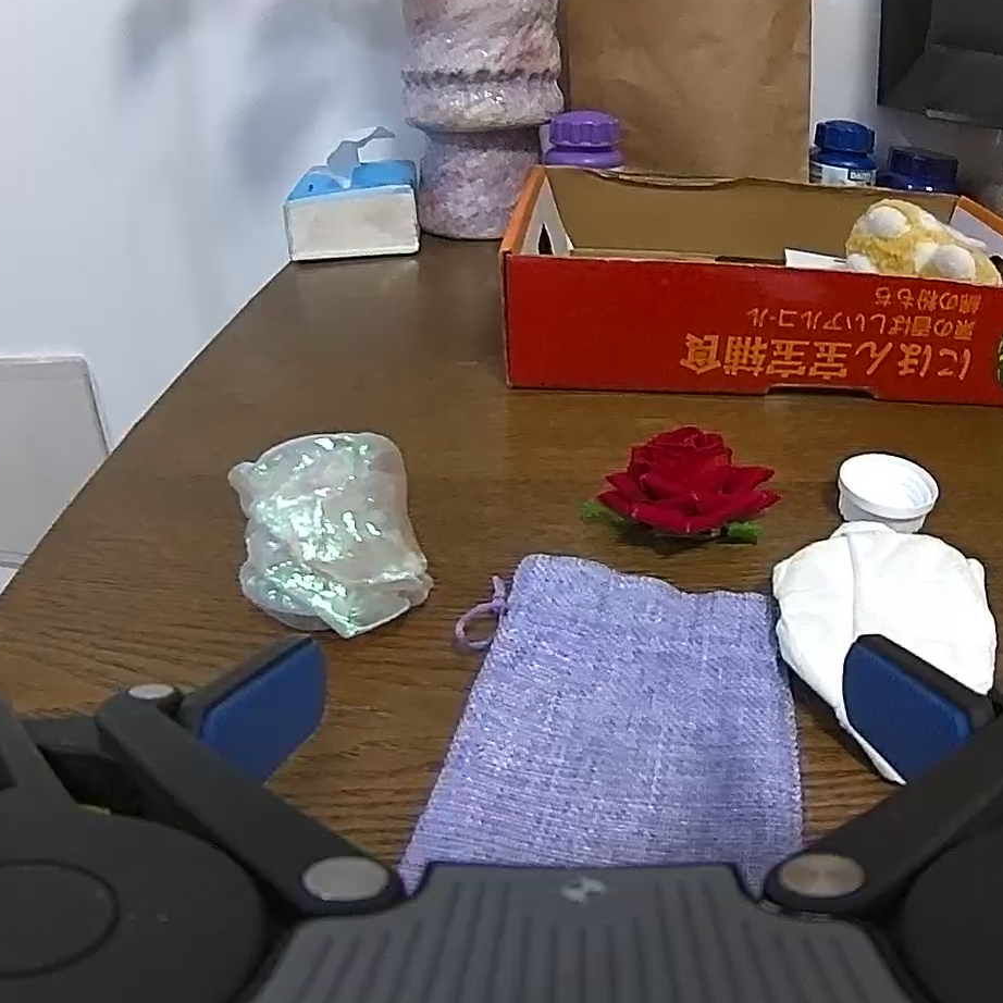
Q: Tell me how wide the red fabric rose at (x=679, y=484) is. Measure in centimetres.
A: about 5.2 centimetres
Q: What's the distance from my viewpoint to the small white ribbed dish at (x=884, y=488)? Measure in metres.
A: about 0.306 metres
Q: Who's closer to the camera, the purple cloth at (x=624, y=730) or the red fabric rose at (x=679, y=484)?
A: the purple cloth
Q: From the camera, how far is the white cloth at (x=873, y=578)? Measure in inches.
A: about 10.1 inches
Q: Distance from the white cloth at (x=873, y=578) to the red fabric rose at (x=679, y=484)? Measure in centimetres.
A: about 7.5 centimetres
